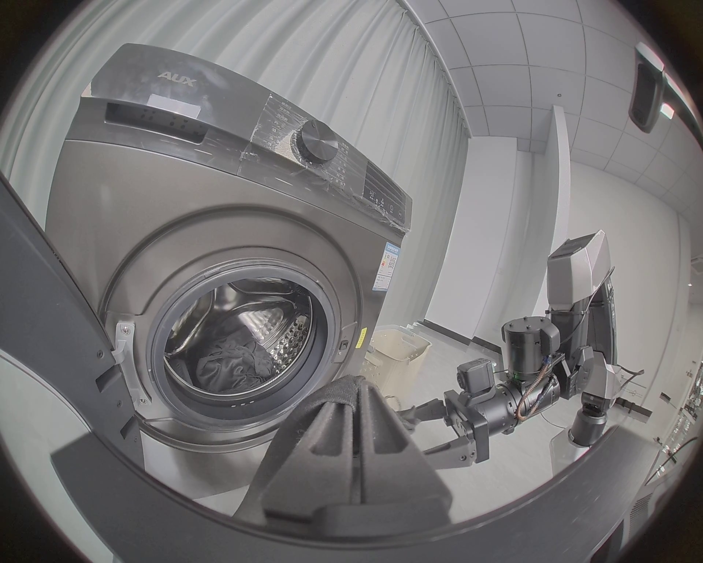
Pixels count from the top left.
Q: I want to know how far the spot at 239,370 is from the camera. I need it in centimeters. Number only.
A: 39.6
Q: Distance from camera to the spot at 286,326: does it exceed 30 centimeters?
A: Yes.
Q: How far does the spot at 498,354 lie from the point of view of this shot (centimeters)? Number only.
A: 194.8
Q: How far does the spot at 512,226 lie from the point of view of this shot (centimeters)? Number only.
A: 191.5
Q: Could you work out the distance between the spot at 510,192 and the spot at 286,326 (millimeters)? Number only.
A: 2946
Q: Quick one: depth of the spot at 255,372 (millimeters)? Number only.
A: 461
